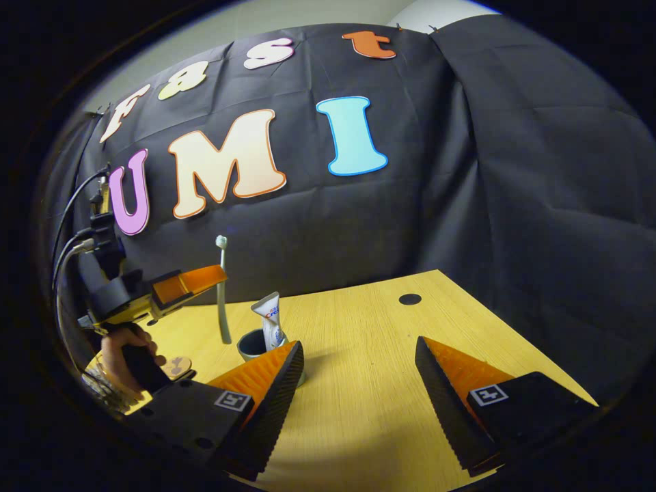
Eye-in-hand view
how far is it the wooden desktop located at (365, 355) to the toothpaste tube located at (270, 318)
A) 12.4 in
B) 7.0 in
B

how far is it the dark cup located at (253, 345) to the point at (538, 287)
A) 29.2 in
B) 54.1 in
A

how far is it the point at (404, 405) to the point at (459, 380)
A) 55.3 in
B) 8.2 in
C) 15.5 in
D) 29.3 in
B

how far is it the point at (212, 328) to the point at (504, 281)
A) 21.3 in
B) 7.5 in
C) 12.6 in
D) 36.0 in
D

